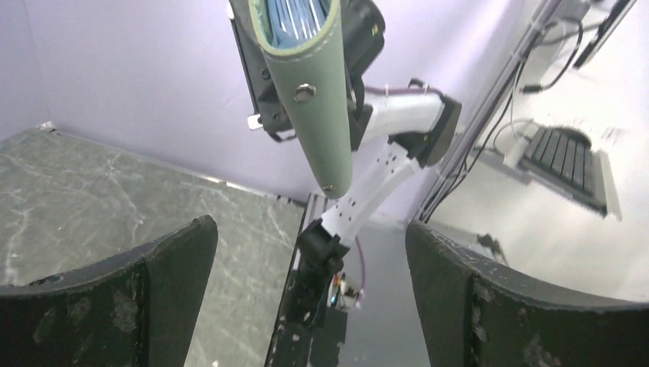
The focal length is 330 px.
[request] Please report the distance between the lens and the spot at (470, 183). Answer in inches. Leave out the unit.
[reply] 40.4
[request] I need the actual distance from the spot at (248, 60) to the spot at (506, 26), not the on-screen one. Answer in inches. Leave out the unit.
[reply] 25.3
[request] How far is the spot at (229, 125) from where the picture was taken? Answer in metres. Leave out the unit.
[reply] 0.818
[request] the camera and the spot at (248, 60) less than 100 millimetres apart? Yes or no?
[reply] no
